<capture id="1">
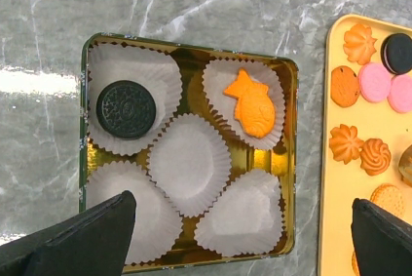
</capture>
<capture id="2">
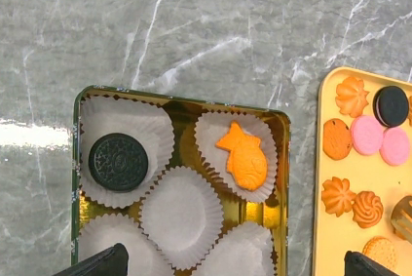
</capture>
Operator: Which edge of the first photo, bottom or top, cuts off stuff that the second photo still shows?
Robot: Top.
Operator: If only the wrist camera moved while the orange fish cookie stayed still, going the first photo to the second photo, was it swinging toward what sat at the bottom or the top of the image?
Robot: The top.
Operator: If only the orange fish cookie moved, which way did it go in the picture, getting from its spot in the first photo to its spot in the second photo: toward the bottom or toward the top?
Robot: Toward the bottom.
